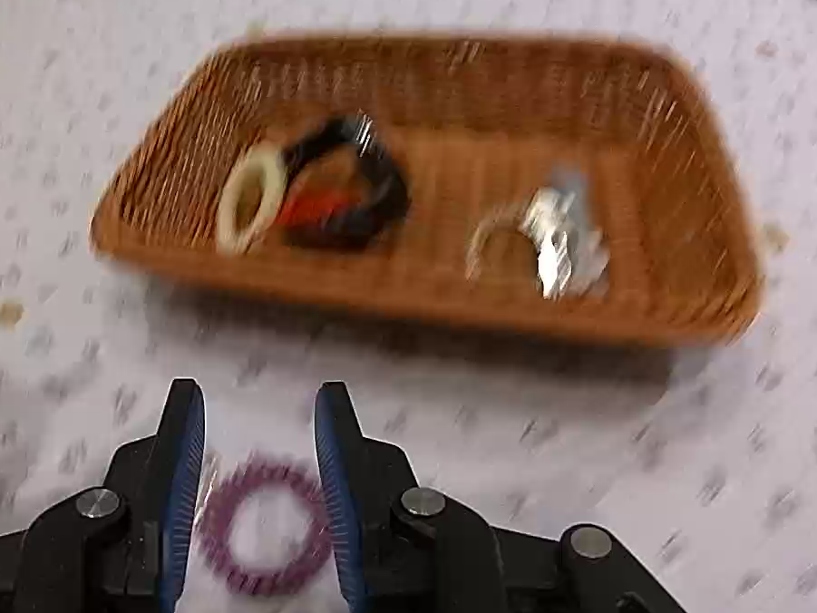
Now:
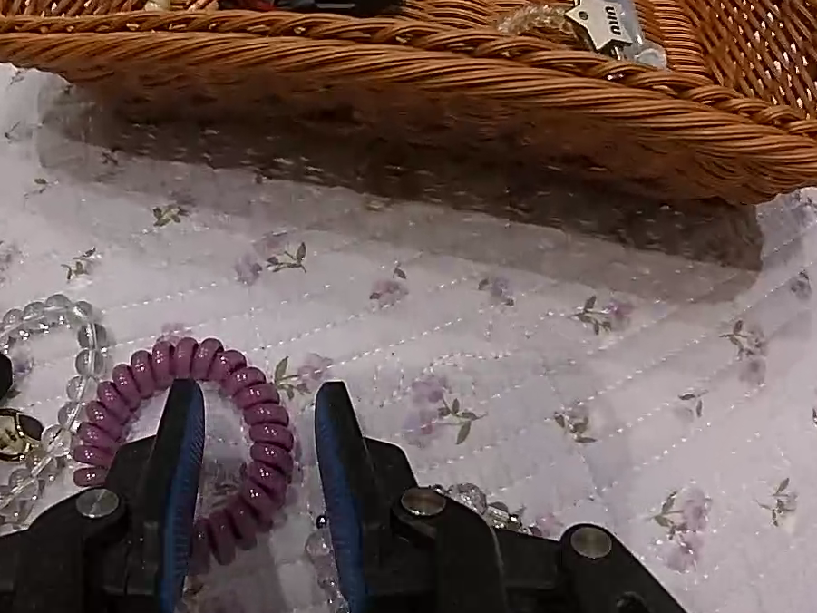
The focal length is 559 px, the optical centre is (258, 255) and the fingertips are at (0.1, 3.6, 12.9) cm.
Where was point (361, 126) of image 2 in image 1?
[379, 309]
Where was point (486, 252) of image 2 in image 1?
[463, 393]
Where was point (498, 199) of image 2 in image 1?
[474, 354]
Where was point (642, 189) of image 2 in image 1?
[580, 342]
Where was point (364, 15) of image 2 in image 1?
[380, 229]
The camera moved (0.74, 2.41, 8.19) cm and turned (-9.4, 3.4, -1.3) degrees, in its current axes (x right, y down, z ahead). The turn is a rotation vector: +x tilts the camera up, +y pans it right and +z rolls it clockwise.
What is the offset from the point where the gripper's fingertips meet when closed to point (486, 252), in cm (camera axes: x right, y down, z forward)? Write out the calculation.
Same point in image 1: (463, 393)
Lens distortion: too large to triangulate
Depth by eye ≈ 14.3 cm
Right of the camera ≈ 6.2 cm
Down from the camera ≈ -0.1 cm
Offset = (right, down, depth) − fingertips = (6.2, -0.1, 14.3) − (0.1, 3.6, 12.9) = (6.1, -3.7, 1.4) cm
Would the fingertips close on that exact spot? no
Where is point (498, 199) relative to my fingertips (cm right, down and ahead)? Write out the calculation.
Same point in image 1: (474, 354)
Lens distortion: noticeable, but triangulation still works here
With the camera's turn undone = (474, 354) rotated by (9.4, -3.4, 1.3) degrees = (432, 265)
Disparity in x = 432 − 498 = -66 px
Pixels from centre = 432 − 258 = 174 px
Depth = (focal length × move right − pixels from centre × move ahead) / disparity = (559 × 0.74 − 174 × 8.19) / (-66) = (413.66 − 1425.06) / (-66) = -1011.4 / (-66) = 15.3 cm
Right of the camera ≈ 7.0 cm
Down from the camera ≈ -1.7 cm
Offset = (right, down, depth) − fingertips = (7.0, -1.7, 15.3) − (0.1, 3.6, 12.9) = (6.9, -5.3, 2.4) cm
Would the fingertips close on that exact spot? no
